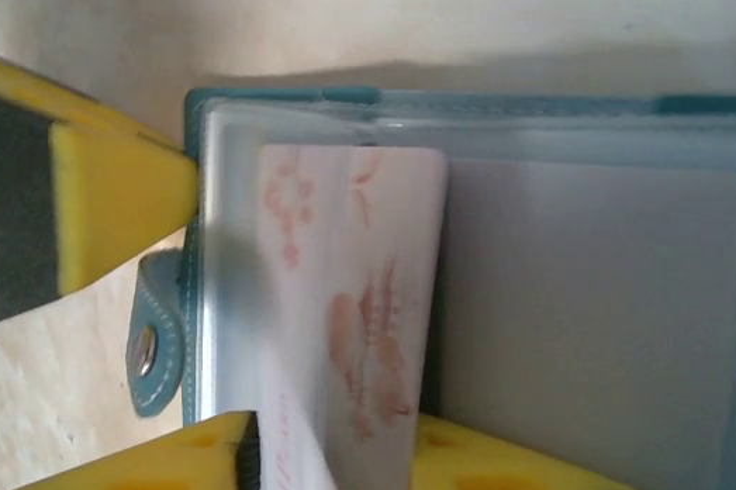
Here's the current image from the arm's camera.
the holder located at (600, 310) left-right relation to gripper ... right
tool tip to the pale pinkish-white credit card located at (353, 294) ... 2.8 cm
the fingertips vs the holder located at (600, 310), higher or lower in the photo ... lower
